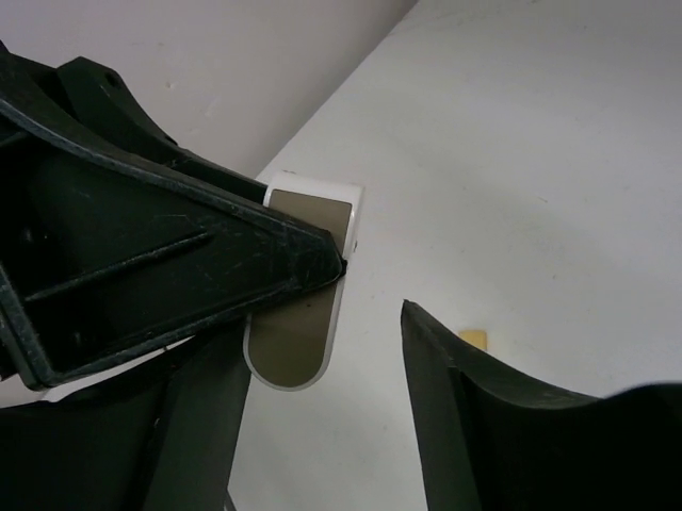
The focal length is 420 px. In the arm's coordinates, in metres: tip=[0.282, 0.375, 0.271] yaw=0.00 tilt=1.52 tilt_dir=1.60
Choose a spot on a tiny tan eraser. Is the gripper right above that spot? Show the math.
Tiny tan eraser: pixel (480, 335)
Going straight down, the gripper lands at: (328, 312)
Gap right in the picture: about 0.010 m
Gap up in the picture: about 0.084 m (measured parallel to the ground, though from here the point appears below the landing spot)
Picture right, in the arm's axes = (cos(yaw), sin(yaw)) = (cos(0.00), sin(0.00)) = (1.000, 0.000)
Picture up, in the arm's axes = (-sin(yaw), cos(yaw)) = (0.000, 1.000)
Move = gap right * picture right + gap up * picture up = 0.010 * (1.000, 0.000) + 0.084 * (0.000, 1.000) = (0.010, 0.084) m
Target = tip + move = (0.282, 0.375) + (0.010, 0.084) = (0.292, 0.459) m
Distance to move = sqrt(0.010^2 + 0.084^2) = 0.085 m
Lined up (within 0.02 m)? 0.085 >= 0.02, so no
